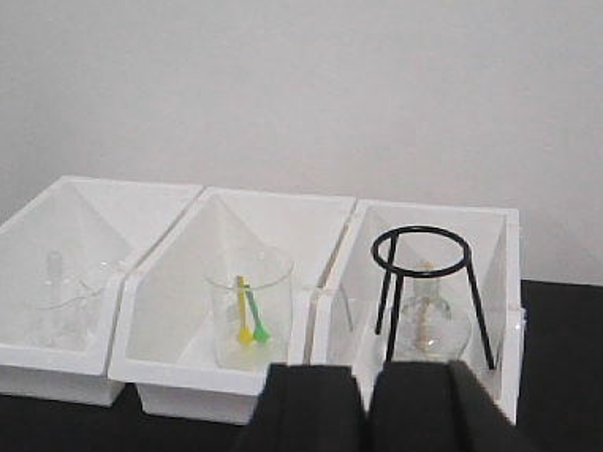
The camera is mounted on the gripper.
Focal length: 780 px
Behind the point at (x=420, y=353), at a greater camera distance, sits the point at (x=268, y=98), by 15.1 centimeters.
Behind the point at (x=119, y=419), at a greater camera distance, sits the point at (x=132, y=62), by 16.2 centimeters.
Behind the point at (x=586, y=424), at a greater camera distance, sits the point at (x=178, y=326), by 9.8 centimeters.
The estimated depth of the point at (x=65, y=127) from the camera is 88.7 centimeters.
